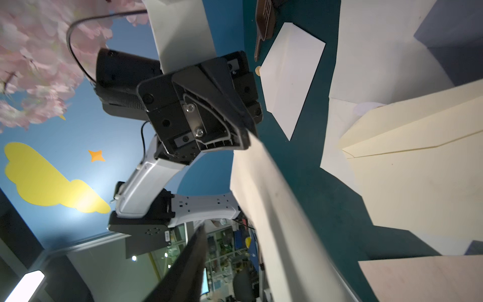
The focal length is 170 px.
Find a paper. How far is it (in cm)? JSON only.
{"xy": [290, 63], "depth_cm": 36.9}
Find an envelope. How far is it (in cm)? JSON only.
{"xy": [411, 147], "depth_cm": 18.6}
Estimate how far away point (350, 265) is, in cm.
30.2
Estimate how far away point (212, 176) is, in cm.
86.5
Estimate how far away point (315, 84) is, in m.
0.314
